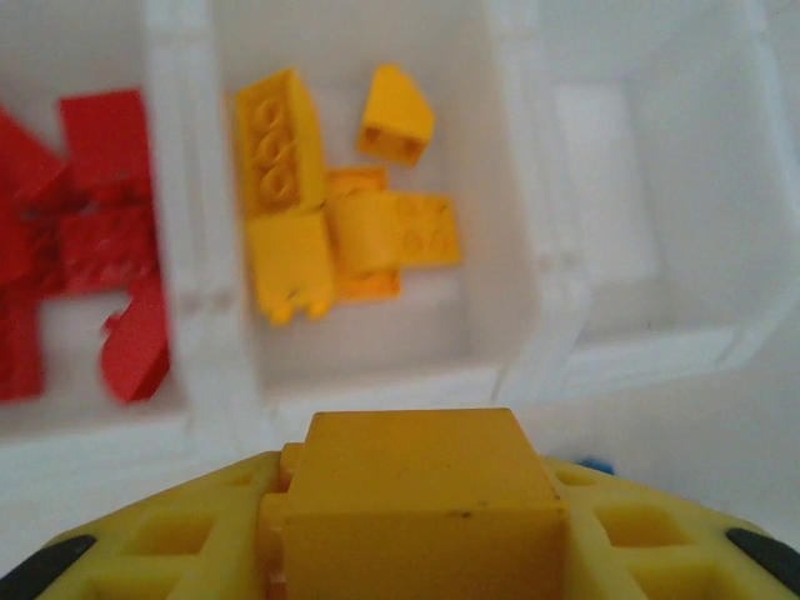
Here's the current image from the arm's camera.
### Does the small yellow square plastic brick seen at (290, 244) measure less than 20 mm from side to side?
no

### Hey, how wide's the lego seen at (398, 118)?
31 mm

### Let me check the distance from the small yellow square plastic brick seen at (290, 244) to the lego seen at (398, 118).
76 mm

